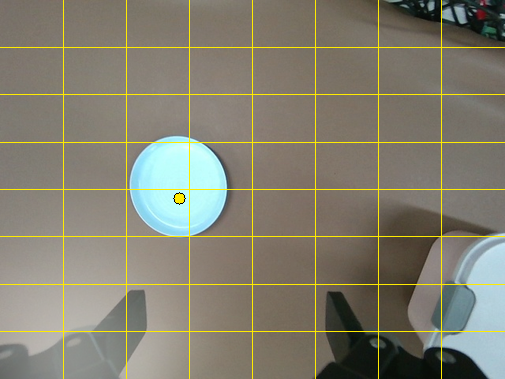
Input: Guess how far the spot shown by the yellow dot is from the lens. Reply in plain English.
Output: Seen from the camera, the spot shown by the yellow dot lies at a depth of 575 mm.
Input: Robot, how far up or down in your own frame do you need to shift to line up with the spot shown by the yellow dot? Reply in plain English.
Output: Measured in the wrist cam image, the spot shown by the yellow dot's vertical distance from the end effector's aim line is 15 mm up.
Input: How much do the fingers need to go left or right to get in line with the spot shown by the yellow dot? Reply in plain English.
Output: The side offset from the fingertips to the spot shown by the yellow dot works out to 132 mm to the left.
